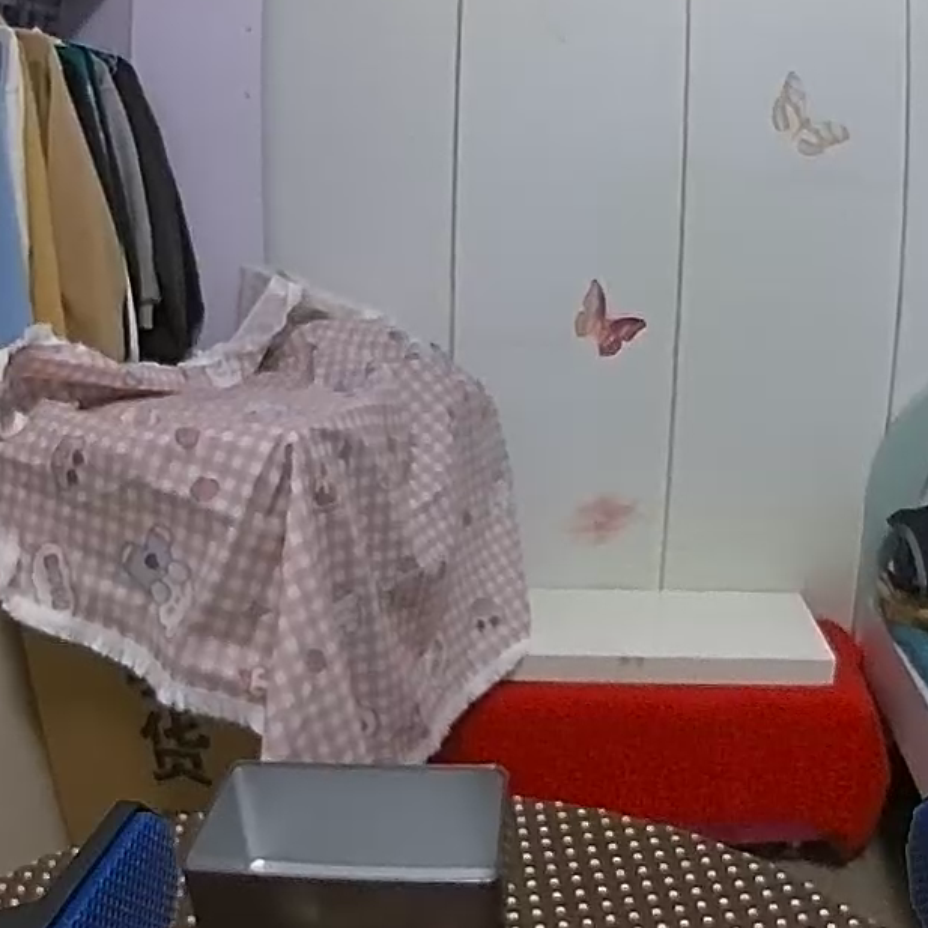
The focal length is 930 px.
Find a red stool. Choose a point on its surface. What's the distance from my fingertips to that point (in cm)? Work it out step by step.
Where the fingertips would meet: pixel (538, 814), depth ≈ 12.9 cm
Red stool: pixel (728, 761), depth ≈ 146.2 cm
Forward = object depth - fingertip depth = 146.2 - 12.9 = 133.3 cm
Right of the fingertips ≈ 31.9 cm
Down from the fingertips ≈ 29.4 cm
Total distance = √(forward² + right² + down²) = √(133.3² + 31.9² + 29.4²) = 140.2 cm
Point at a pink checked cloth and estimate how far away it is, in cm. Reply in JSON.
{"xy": [277, 524], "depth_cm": 95.5}
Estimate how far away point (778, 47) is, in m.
1.43
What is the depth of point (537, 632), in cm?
157.8
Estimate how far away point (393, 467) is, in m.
1.19
